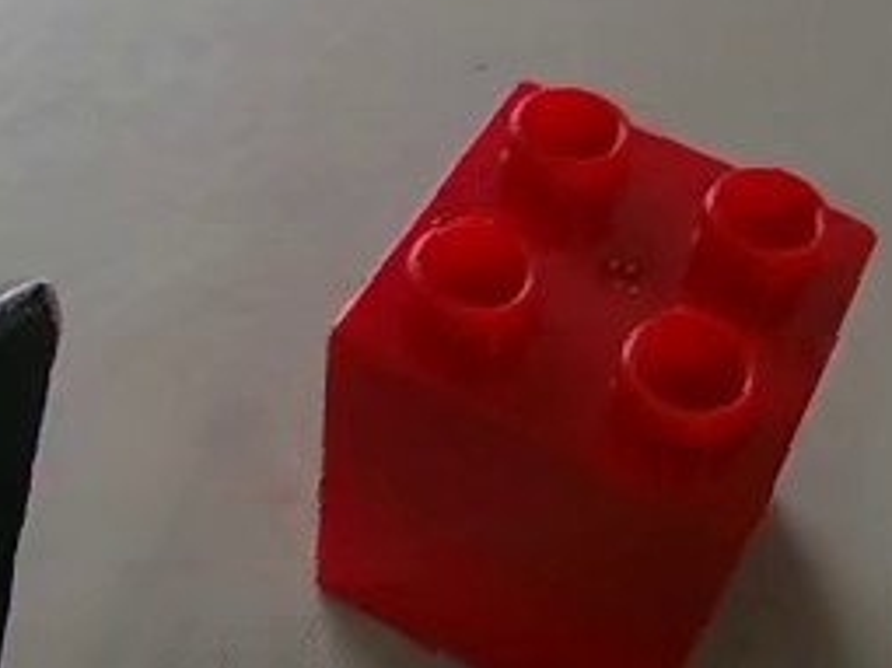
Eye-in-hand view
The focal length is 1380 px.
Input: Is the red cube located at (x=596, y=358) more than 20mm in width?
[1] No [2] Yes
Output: 2
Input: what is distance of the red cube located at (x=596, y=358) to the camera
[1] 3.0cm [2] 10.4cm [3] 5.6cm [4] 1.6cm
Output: 2
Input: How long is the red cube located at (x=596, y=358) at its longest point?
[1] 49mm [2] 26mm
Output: 1
